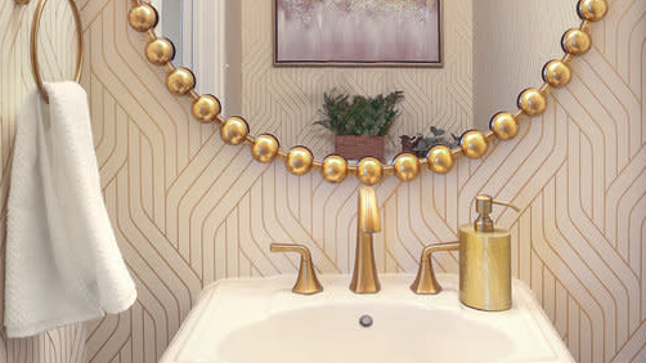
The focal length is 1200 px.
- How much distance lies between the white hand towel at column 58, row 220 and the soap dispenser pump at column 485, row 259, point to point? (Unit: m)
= 0.64
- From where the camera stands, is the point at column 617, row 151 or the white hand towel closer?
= white hand towel
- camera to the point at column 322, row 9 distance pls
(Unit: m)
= 2.02
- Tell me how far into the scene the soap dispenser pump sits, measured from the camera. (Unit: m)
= 1.85
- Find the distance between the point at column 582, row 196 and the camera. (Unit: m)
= 2.02
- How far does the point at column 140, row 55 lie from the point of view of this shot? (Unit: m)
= 2.01
